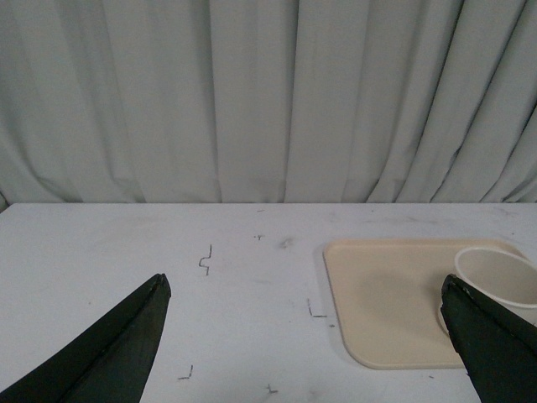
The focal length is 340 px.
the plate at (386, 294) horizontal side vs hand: right
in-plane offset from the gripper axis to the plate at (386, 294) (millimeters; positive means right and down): (148, 252)
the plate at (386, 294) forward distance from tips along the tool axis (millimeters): 247
